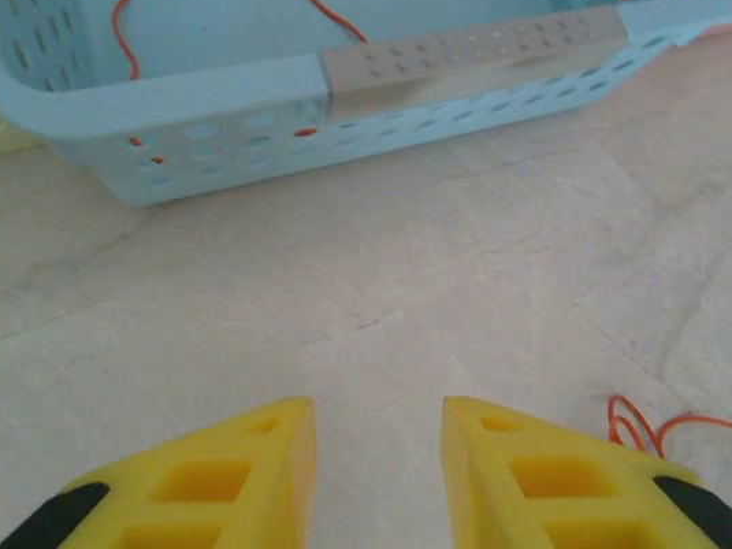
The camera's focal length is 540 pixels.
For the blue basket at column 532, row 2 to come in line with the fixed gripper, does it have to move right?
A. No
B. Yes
A.
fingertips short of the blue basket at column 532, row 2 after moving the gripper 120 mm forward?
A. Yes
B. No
A.
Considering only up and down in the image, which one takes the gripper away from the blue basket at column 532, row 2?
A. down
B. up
A.
